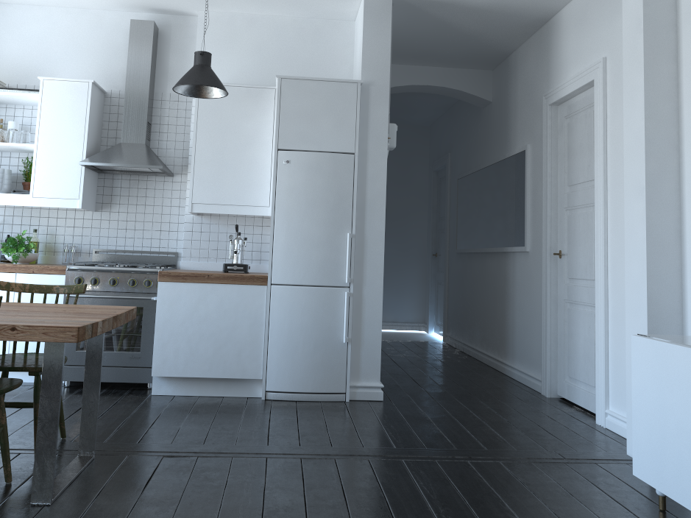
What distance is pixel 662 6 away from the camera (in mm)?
3555

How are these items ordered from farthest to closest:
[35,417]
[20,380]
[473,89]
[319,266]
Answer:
[473,89]
[319,266]
[35,417]
[20,380]

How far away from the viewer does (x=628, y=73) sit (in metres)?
3.71

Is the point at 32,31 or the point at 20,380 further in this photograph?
the point at 32,31

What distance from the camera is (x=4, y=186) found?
205 inches

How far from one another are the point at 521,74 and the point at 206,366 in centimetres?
385

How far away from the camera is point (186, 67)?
217 inches

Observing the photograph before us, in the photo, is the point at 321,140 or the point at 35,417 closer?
the point at 35,417

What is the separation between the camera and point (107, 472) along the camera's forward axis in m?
3.11

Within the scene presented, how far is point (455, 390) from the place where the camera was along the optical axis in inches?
213

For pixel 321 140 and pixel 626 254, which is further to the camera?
pixel 321 140

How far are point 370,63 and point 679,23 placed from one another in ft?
7.09

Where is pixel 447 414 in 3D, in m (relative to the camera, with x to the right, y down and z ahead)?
(0.69, 1.05, 4.55)

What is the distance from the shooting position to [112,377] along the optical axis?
483 centimetres

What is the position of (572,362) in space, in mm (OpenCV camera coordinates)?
(1706, 767, 5014)

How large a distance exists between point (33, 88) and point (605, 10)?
4605 mm

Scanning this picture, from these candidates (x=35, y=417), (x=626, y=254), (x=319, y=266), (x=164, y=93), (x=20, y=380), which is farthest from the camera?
(x=164, y=93)

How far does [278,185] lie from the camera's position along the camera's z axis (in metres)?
4.75

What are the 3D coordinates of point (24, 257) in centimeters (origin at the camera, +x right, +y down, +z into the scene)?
(-248, -1, 499)

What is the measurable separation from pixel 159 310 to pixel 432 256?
5.46 m

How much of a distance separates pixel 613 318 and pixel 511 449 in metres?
1.17

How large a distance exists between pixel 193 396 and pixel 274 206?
1.49 metres

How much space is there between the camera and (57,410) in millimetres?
2693
